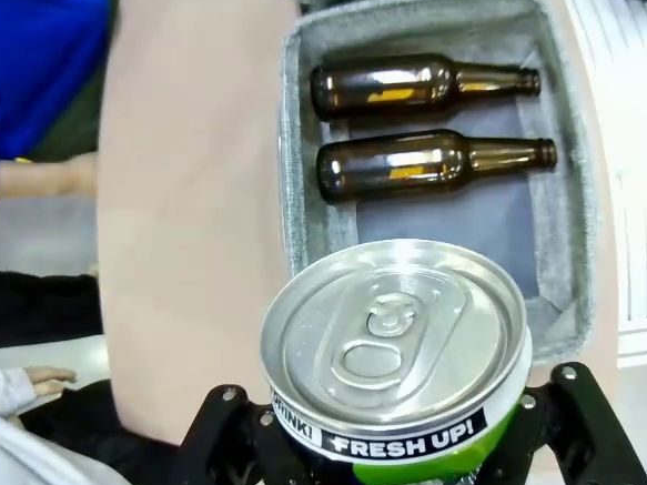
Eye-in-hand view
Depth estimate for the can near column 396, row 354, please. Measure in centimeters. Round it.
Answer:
It's roughly 9 centimeters from the lens.
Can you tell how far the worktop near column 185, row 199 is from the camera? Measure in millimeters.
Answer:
Close to 438 millimeters.
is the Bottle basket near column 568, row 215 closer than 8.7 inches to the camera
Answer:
No
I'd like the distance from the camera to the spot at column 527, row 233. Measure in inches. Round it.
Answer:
12 inches.
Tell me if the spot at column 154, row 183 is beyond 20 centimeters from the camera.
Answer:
Yes
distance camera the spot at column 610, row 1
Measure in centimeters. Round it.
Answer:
39 centimeters from the camera.
